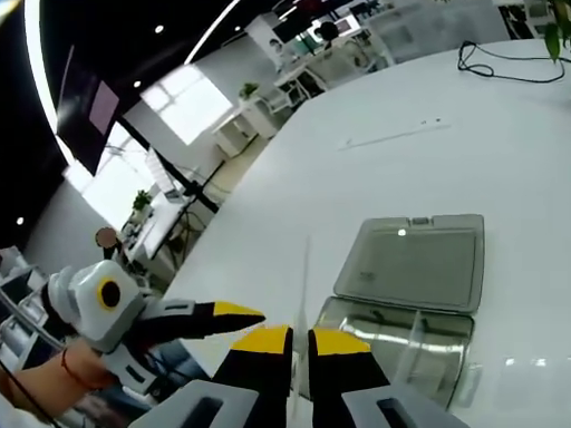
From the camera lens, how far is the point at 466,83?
398 millimetres

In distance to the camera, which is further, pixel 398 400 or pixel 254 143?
pixel 254 143

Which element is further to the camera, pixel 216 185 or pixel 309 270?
pixel 216 185

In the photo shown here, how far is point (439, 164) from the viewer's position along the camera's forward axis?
316 millimetres

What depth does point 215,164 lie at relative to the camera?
16.604 feet

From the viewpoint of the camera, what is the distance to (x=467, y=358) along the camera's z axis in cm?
13.7

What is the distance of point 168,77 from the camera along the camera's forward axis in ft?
14.245

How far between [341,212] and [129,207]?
15.730 feet

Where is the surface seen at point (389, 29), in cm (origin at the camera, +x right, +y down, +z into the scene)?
(66.6, -125.3, 110.3)

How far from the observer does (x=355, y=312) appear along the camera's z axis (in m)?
0.247

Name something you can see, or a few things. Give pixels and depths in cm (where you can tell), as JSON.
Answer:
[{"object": "divider", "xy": [303, 284], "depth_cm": 33.1}, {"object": "clear strip", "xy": [412, 342]}]

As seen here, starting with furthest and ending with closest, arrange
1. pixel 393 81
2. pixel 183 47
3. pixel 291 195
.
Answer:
pixel 183 47, pixel 393 81, pixel 291 195

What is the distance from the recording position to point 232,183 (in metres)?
3.683

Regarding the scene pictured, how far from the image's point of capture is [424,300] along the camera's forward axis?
18.9 cm

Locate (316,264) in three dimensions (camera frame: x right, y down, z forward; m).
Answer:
(0.047, 0.078, 0.356)

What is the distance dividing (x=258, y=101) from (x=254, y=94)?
18.1cm

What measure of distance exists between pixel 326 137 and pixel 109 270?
0.631 metres

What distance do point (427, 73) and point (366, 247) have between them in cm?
67.2
